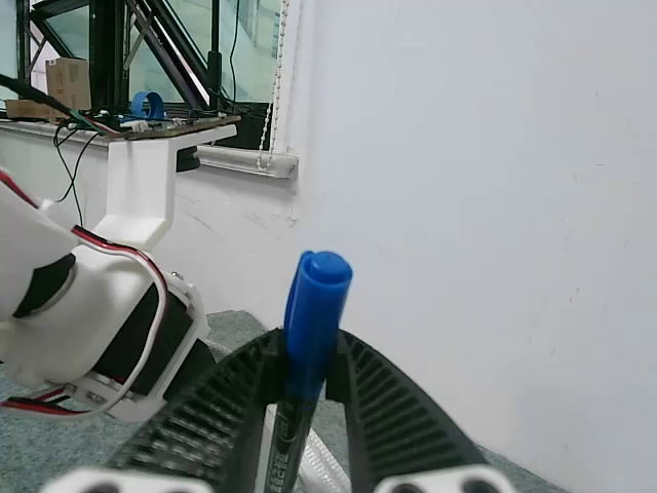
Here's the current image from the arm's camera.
What is the depth value of the surface at (259, 211)?
=> Approximately 73.5 centimeters.
What is the depth value of the surface at (575, 359)?
=> Approximately 45.2 centimeters.
What is the depth value of the surface at (447, 220)?
=> Approximately 52.1 centimeters.
